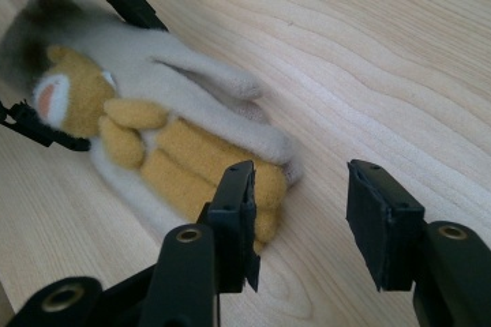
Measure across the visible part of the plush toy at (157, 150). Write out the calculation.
Actual size ≈ 13.2 cm
Edge pixels: (38, 83), (277, 218)
Apparent size = √((277 - 38)² + (218 - 83)²) = 274 px
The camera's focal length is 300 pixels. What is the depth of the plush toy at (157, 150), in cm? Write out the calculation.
Distance from the camera = focal length · actual size / apparent size = 300 · 13.2 / 274 = 14.5 cm
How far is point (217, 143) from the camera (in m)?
0.144
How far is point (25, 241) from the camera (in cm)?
17.6
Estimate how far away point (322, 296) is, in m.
0.138
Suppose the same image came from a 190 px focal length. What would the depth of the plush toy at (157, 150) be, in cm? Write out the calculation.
Distance from the camera = focal length · actual size / apparent size = 190 · 13.2 / 274 = 9.2 cm
